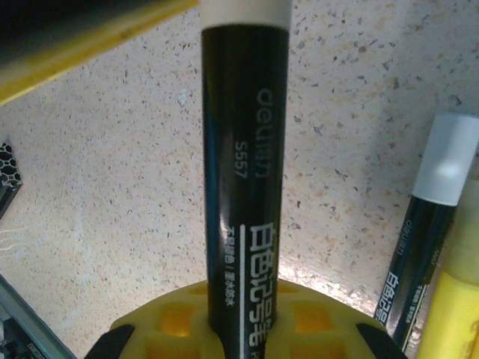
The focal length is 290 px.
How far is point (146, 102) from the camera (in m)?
0.210
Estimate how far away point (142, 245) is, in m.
0.229
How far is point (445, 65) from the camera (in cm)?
10.9
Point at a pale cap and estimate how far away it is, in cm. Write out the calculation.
Position in the image: (449, 161)
Endpoints: (434, 203), (461, 113)
Size in pixels = sqrt((461 - 434)^2 + (203 - 113)^2) = 94 px
True size ≈ 3.1 cm
Distance from the camera = focal length * true size / size in pixels = 290 * 3.1 / 94 = 9.6 cm
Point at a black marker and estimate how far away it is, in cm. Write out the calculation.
Position in the image: (243, 172)
Endpoints: (204, 179), (282, 179)
Size in pixels = 282 - 204 = 78 px
True size ≈ 1.5 cm
Distance from the camera = focal length * true size / size in pixels = 290 * 1.5 / 78 = 5.6 cm
